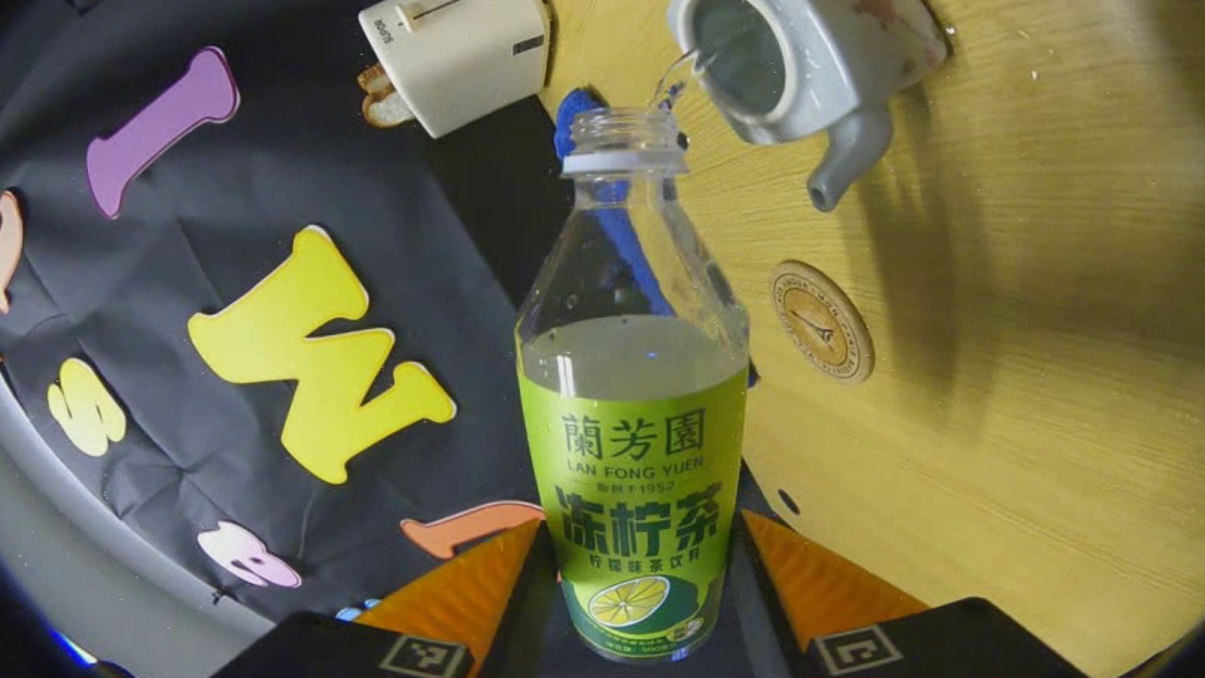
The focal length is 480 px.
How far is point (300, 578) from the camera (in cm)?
59.5
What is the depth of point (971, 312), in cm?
16.1
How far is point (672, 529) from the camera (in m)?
0.101
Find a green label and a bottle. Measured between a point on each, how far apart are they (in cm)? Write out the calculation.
Green label: at (638, 459), depth ≈ 9.4 cm
Bottle: at (630, 325), depth ≈ 9.3 cm
Gap across the image ≈ 3.1 cm
Depth gap = 9.4 - 9.3 = 0.1 cm
Straight-line distance = √(gap across the image² + depth gap²) = √(3.1² + 0.1²) = 3.1 cm
